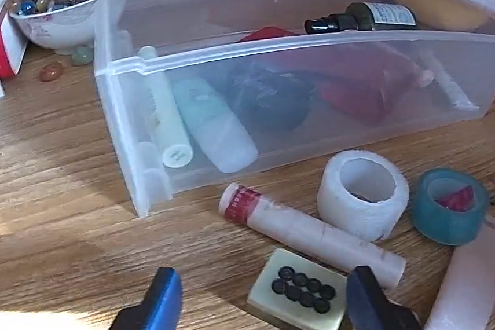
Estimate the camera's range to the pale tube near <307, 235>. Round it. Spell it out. Fourteen centimetres.
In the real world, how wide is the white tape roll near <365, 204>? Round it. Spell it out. Four centimetres.
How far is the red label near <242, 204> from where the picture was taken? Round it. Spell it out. Fifteen centimetres.
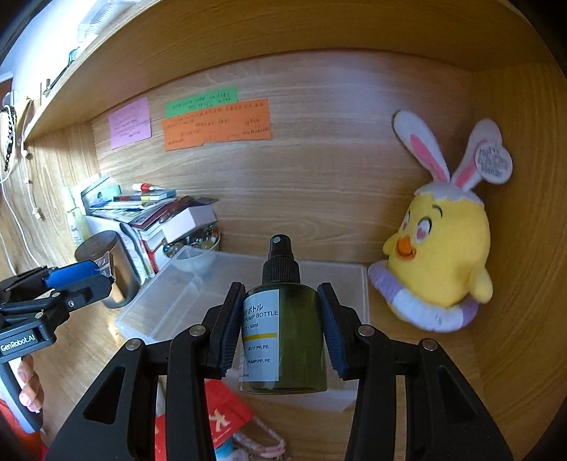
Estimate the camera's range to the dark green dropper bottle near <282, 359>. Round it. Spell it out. Eight centimetres.
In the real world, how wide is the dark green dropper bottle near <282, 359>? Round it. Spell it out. Four centimetres.
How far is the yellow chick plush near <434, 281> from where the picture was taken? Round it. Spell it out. Eighteen centimetres.
